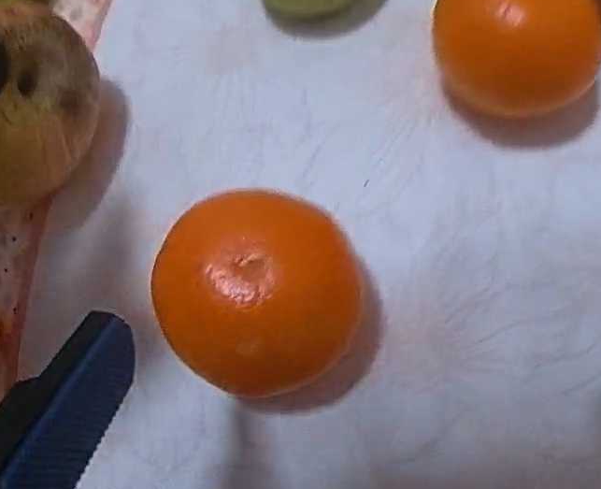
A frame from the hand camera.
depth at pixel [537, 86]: 155 millimetres.
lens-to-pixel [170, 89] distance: 220 millimetres.
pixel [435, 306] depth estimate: 171 millimetres.
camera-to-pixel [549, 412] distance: 153 millimetres.
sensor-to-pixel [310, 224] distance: 151 millimetres.
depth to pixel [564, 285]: 164 millimetres.
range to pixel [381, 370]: 168 millimetres.
